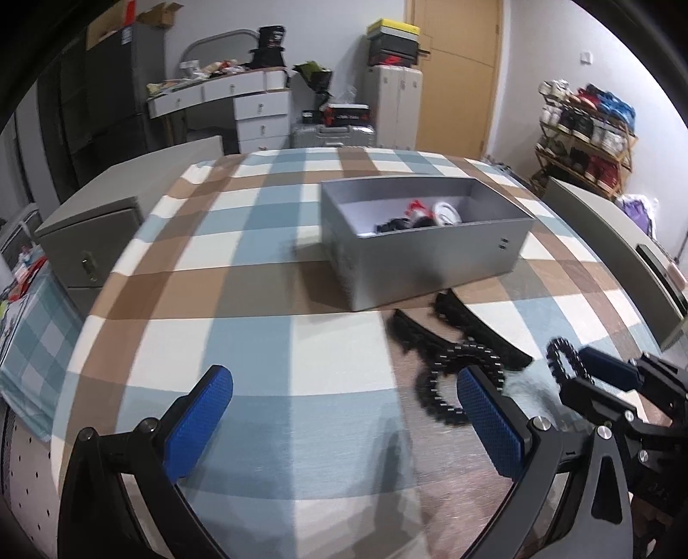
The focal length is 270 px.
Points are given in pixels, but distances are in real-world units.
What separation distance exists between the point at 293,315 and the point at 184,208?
0.910 ft

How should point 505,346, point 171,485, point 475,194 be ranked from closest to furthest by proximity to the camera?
point 171,485, point 505,346, point 475,194

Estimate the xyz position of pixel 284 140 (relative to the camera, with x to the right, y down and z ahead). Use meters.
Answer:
(-0.381, -0.982, 1.459)

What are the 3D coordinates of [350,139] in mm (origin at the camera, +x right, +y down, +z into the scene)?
(34, -855, 1288)

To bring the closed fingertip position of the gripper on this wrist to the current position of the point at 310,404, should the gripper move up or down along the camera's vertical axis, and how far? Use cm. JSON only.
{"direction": "down", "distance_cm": 3.0}

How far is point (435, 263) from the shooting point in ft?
0.614

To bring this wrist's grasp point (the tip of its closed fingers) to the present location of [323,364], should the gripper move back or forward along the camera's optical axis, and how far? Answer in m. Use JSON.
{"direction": "forward", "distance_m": 0.033}

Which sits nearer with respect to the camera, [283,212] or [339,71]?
[283,212]

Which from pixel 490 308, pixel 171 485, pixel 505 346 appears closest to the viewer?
pixel 171 485

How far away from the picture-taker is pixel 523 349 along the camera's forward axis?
171 millimetres

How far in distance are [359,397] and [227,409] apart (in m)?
0.080

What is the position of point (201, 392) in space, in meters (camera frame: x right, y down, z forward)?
(-0.053, 0.036, 0.083)

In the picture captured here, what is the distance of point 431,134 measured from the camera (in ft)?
6.300

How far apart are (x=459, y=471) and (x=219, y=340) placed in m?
0.178

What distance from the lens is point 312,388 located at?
15.2 cm

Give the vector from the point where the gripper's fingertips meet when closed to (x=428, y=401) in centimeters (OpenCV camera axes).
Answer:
(5.1, 3.0, 1.5)

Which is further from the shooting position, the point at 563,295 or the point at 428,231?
the point at 563,295

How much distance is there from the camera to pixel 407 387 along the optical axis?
154 mm

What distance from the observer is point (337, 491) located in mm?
109

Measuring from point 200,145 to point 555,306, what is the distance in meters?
0.689

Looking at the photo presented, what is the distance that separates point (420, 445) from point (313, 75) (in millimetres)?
1966

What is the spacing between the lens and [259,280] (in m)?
0.218

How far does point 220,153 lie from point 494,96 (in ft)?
7.938

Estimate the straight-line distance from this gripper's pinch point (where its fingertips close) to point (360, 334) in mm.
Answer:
53

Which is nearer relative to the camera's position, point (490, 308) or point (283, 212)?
point (490, 308)

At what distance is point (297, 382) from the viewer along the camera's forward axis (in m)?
0.155

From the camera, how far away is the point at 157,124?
123.3cm
